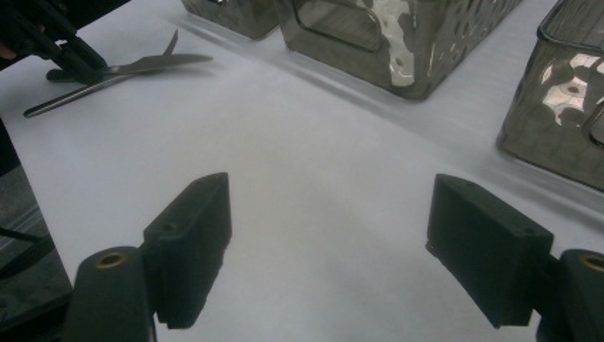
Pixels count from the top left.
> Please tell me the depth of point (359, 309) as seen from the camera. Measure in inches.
6.1 inches
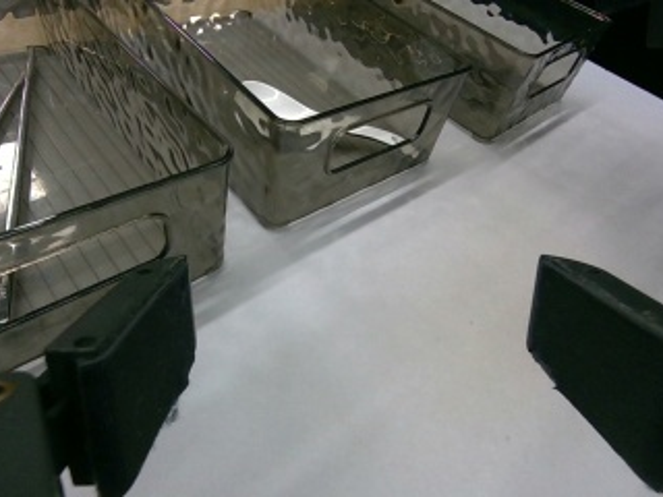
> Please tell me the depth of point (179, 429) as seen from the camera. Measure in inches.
7.3 inches
